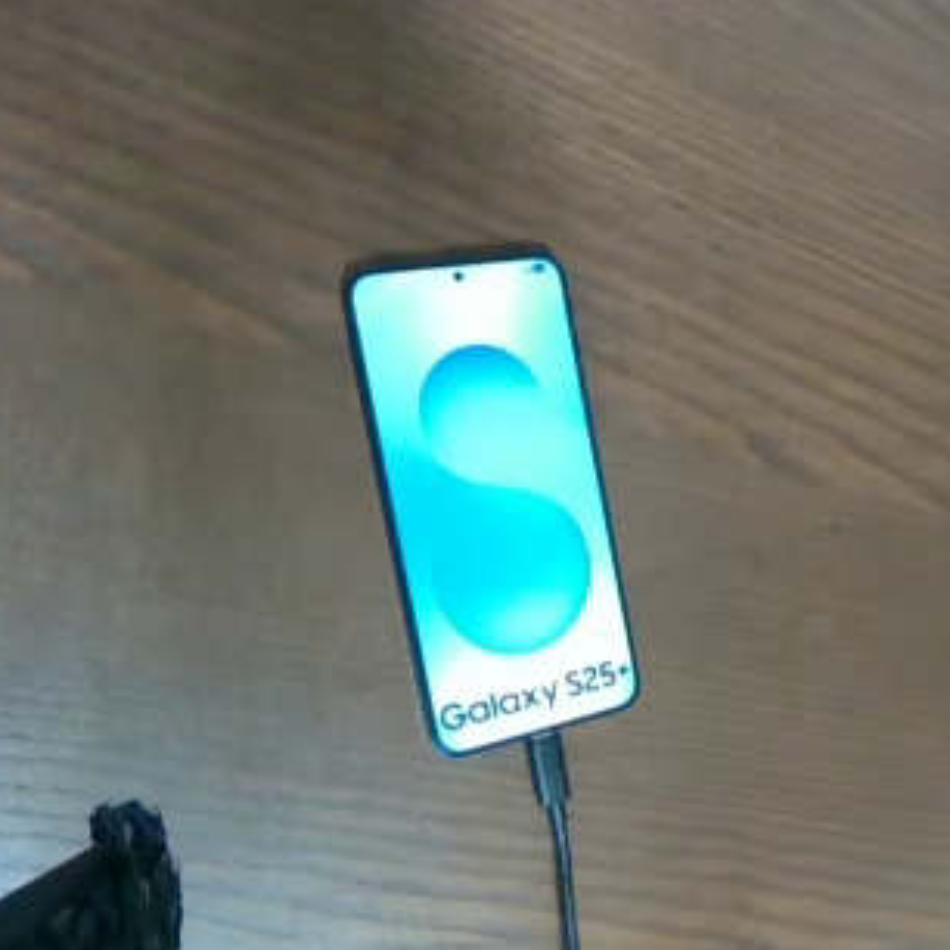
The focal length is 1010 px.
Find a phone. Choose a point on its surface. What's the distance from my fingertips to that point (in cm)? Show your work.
Where the fingertips would meet: pixel (578, 908), depth ≈ 9.5 cm
Phone: pixel (461, 315), depth ≈ 32.5 cm
Forward = object depth − fingertip depth = 32.5 − 9.5 = 23.0 cm
Right of the fingertips ≈ -4.0 cm
Down from the fingertips ≈ -11.0 cm
Straight-line distance = √(forward² + right² + down²) = √(23.0² + (-4.0)² + (-11.0)²) = 25.8 cm
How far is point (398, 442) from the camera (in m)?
0.32
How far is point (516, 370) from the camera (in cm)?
33.2
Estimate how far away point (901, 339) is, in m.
0.41
